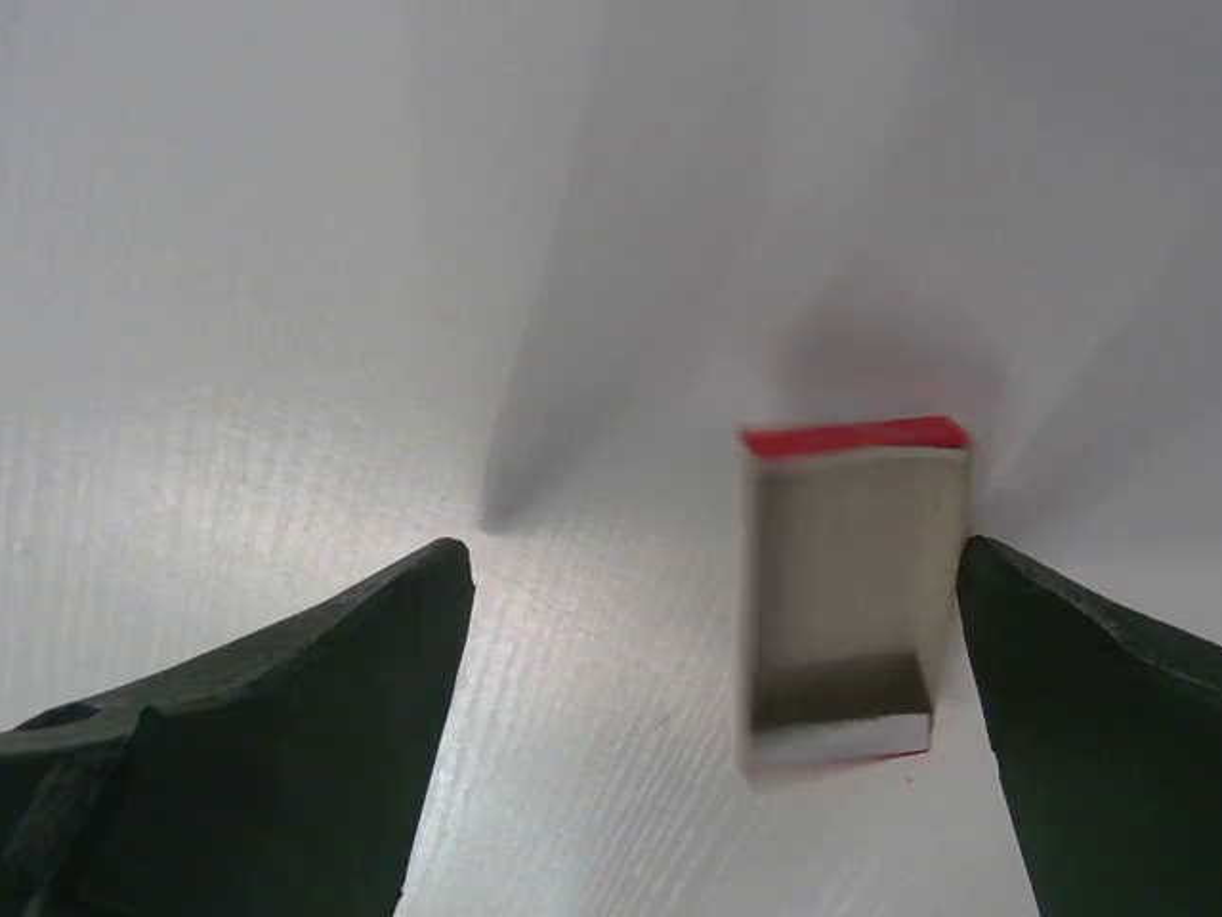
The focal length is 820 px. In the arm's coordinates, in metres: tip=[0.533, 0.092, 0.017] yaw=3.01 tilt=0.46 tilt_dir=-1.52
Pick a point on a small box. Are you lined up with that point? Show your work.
Small box: pixel (860, 486)
Spot straight below the gripper: (714, 540)
Gap right in the image ≈ 0.025 m
Gap up in the image ≈ 0.015 m
Image right, in the arm's axes = (cos(yaw), sin(yaw)) = (cos(3.01), sin(3.01)) = (-0.991, 0.131)
Image up, in the arm's axes = (-sin(yaw), cos(yaw)) = (-0.131, -0.991)
Move = gap right · image right + gap up · image up = 0.025 · (-0.991, 0.131) + 0.015 · (-0.131, -0.991) = (-0.027, -0.012) m
Goal = tip + move = (0.533, 0.092) + (-0.027, -0.012) = (0.506, 0.080) m
Length of the move = √((-0.027)² + (-0.012)²) = 0.030 m
Lined up (within 0.02 m)? 0.030 ≥ 0.02, so no
